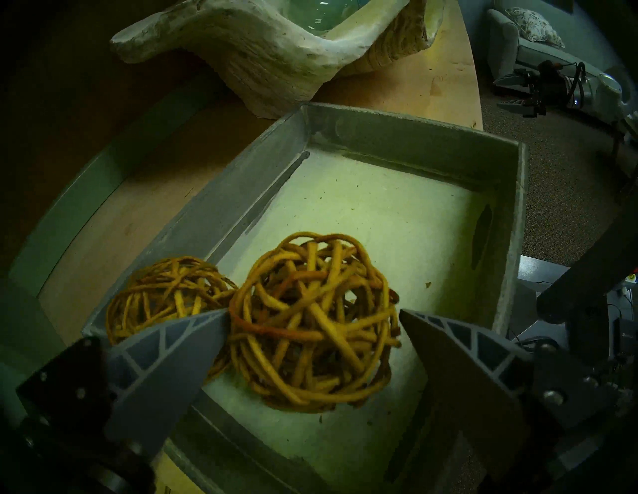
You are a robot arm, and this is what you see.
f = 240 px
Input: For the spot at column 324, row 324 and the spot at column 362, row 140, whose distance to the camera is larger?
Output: Probably the spot at column 362, row 140.
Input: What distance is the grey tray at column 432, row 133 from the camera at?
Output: The camera is 19.1 cm from the grey tray at column 432, row 133.
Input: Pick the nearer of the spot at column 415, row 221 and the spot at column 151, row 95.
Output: That would be the spot at column 415, row 221.
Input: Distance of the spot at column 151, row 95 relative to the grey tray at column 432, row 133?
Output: That's roughly 39.0 cm.
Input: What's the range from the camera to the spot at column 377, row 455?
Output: Around 11.2 cm.
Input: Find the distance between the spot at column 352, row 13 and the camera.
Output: 27.7 cm or so.
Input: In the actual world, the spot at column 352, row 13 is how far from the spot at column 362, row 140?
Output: I'd say 22.0 cm.
